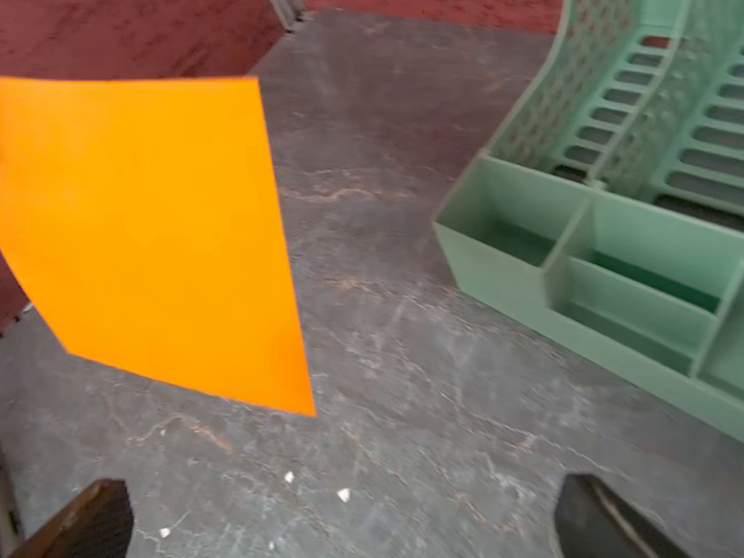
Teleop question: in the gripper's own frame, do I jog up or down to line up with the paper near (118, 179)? up
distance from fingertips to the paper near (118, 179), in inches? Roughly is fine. 4
